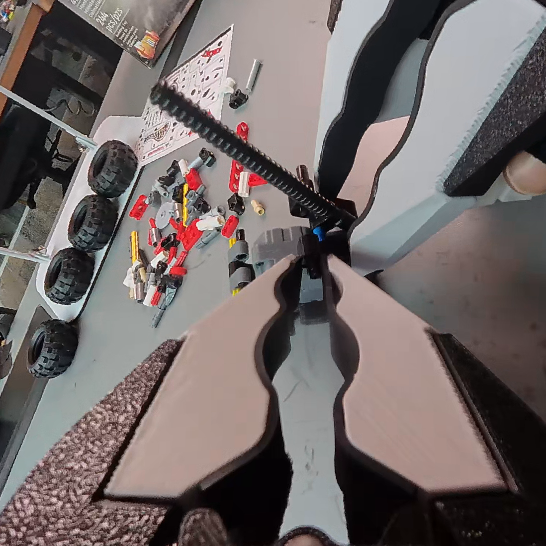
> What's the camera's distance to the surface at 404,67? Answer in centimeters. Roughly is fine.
around 14 centimeters
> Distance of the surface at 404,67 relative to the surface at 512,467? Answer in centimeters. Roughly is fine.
around 13 centimeters
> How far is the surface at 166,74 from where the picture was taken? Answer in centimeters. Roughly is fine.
around 45 centimeters
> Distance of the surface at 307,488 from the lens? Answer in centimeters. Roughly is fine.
around 18 centimeters
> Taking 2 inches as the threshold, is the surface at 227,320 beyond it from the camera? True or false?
true
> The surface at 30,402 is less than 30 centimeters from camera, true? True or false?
false
